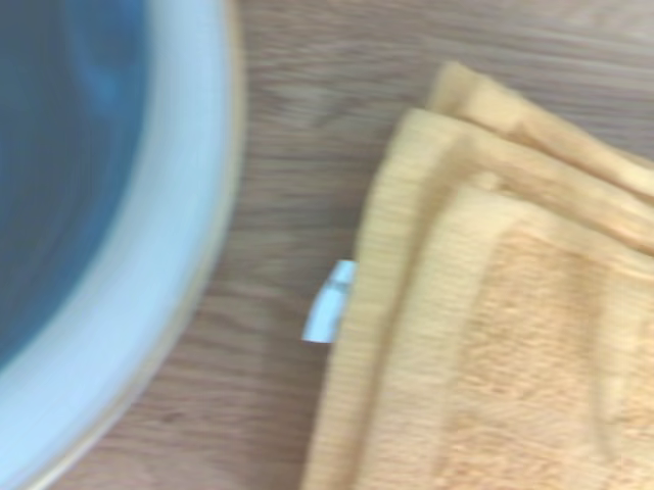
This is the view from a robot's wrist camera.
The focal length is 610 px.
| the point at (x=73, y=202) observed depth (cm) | 17 |
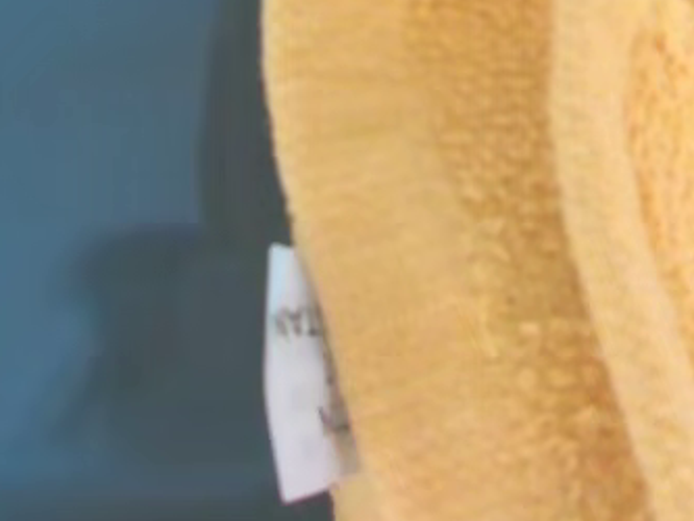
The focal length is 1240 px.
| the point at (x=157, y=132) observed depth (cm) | 19 |
